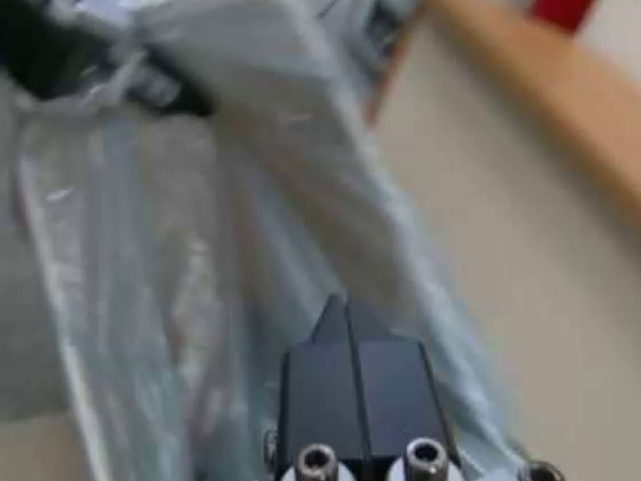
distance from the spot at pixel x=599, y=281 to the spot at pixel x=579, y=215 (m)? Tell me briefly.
Estimated: 0.037 m.
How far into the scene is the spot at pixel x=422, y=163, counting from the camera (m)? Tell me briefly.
Roughly 0.496 m.
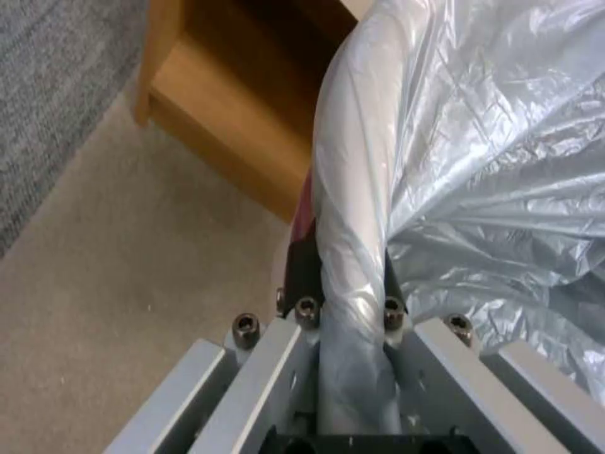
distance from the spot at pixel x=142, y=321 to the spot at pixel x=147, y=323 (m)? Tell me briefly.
Estimated: 0.006 m.
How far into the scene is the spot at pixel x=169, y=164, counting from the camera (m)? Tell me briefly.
Roughly 0.425 m.
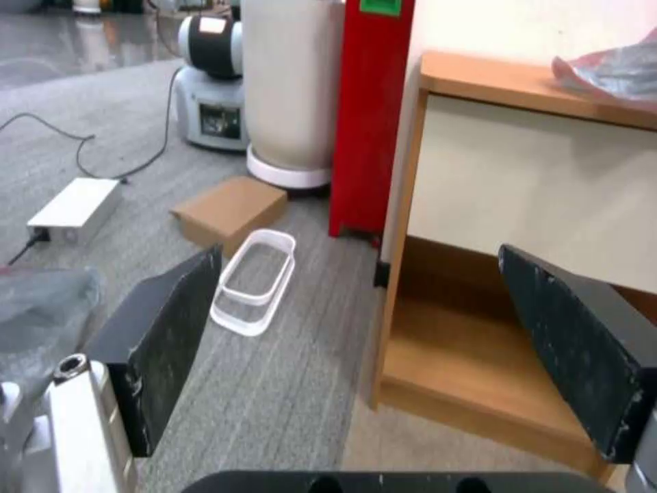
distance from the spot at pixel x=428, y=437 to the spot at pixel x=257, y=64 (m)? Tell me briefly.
Estimated: 0.902 m.
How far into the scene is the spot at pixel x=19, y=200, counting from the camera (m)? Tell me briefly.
Roughly 1.048 m.
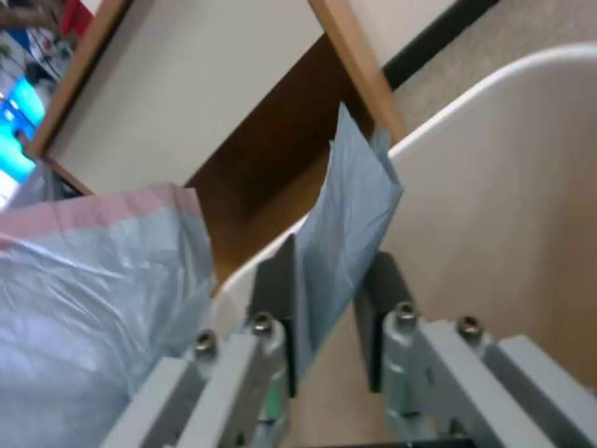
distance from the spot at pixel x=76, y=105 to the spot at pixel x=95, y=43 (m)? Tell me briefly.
Estimated: 0.087 m.
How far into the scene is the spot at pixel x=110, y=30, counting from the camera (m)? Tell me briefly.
Roughly 0.329 m.
